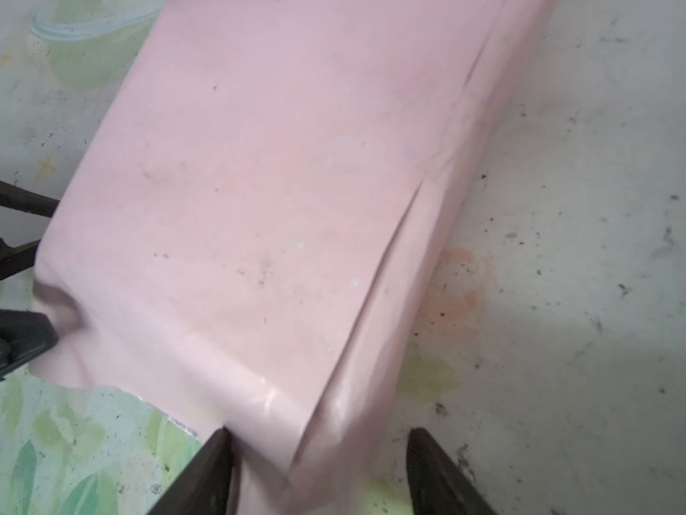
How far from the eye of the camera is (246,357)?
2.98 inches

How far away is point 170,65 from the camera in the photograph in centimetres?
11.7

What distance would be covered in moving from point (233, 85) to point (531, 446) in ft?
0.56

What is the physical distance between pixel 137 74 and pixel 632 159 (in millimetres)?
210

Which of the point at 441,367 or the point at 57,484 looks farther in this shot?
the point at 57,484

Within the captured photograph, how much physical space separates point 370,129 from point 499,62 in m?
0.04

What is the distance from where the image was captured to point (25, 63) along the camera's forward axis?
0.30 m

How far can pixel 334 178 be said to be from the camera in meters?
0.08

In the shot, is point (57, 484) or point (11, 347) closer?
point (11, 347)

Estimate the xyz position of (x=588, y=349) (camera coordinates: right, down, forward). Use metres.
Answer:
(0.097, 0.035, 0.126)

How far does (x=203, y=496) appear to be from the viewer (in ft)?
0.21

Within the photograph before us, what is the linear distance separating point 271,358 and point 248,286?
0.77 inches

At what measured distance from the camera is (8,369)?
0.10m

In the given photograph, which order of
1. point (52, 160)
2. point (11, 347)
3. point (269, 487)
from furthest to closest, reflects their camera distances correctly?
point (52, 160) → point (11, 347) → point (269, 487)

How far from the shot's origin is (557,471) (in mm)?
118

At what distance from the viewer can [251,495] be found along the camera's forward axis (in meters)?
0.08

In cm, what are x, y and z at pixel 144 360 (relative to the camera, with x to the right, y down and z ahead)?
(-6.9, 3.3, 9.8)

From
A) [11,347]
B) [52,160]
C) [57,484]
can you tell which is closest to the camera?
[11,347]

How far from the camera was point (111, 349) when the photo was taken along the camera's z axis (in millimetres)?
109

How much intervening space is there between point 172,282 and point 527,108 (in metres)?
0.17

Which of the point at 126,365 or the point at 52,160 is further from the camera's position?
the point at 52,160

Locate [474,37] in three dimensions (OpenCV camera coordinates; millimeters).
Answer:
(34, -55, 86)

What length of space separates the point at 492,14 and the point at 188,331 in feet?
0.38
